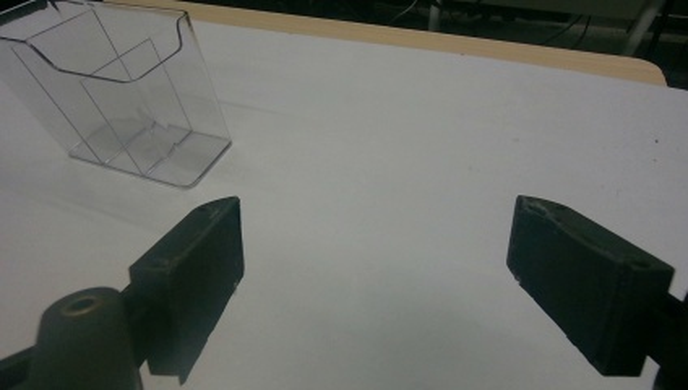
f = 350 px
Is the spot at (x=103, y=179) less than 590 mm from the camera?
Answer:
Yes.
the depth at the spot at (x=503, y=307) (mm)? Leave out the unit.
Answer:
183
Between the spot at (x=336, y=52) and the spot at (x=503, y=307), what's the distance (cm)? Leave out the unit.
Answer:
29.8
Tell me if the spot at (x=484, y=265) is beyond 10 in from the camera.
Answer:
No.
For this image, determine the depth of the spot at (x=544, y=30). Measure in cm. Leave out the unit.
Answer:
165.4
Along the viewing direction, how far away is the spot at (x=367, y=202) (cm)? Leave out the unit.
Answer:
23.5
